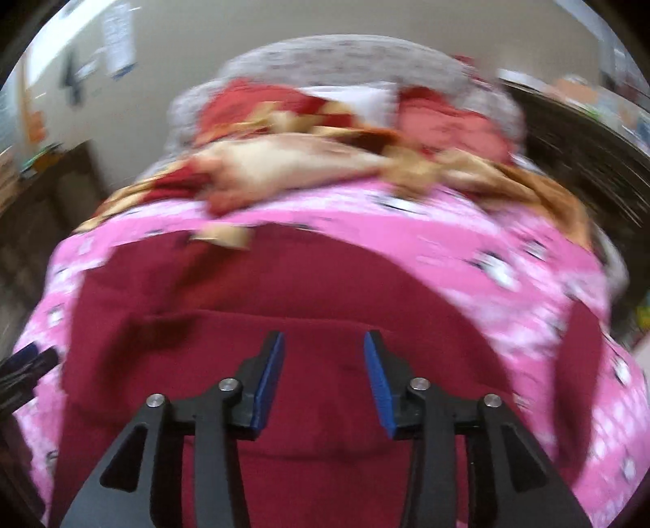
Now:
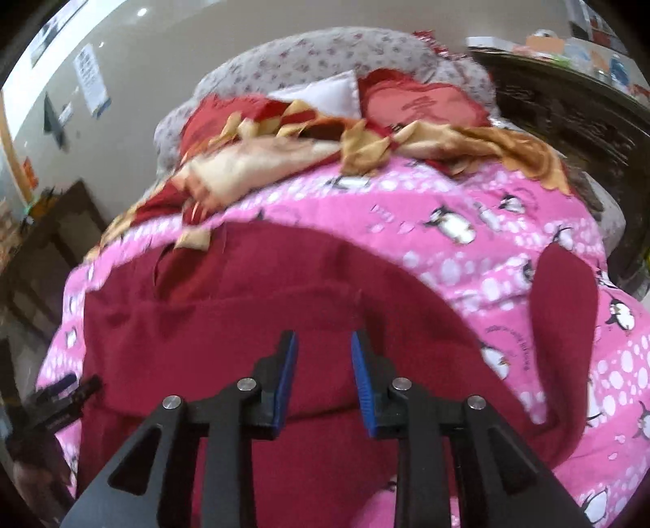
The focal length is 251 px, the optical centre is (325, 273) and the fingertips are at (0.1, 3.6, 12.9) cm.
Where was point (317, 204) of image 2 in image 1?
[365, 221]
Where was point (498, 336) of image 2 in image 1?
[524, 382]
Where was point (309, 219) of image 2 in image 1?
[358, 236]
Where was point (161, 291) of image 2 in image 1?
[176, 286]
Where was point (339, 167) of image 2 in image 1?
[384, 184]
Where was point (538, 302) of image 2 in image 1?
[562, 355]
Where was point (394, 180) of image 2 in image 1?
[440, 209]
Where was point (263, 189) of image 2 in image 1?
[301, 191]
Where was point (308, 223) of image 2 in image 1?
[357, 240]
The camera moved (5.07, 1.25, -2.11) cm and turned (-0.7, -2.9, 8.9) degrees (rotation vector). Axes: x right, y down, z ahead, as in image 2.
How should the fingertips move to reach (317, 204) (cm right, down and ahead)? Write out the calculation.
Match in image 1: (365, 221)
Lens distortion: small
Corrected for the turn = (365, 221) rotated by (0.7, 2.9, -8.9) degrees = (369, 211)
Disparity in x = 369 - 317 = 52 px
Pixels from centre = 369 - 325 = 44 px
Depth = (focal length * move right - pixels from centre * move ahead) / disparity = (251 * 5.07 - 44 * (-2.11)) / 52 = (1272.57 - (-92.84)) / 52 = 1365.41 / 52 = 26.3 cm
Right of the camera: about -0.9 cm
Down from the camera: about -7.4 cm
Offset = (right, down, depth) - fingertips = (-0.9, -7.4, 26.3) - (0.1, 3.6, 12.9) = (-1.0, -11.0, 13.4) cm
Would the fingertips close on that exact spot? no
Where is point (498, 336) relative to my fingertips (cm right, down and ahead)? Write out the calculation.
Match in image 1: (524, 382)
Lens distortion: too large to triangulate
Depth: about 17.7 cm
Right of the camera: about 15.1 cm
Down from the camera: about 5.6 cm
Offset = (right, down, depth) - fingertips = (15.1, 5.6, 17.7) - (0.1, 3.6, 12.9) = (15.0, 2.0, 4.8) cm
Would the fingertips close on that exact spot? no
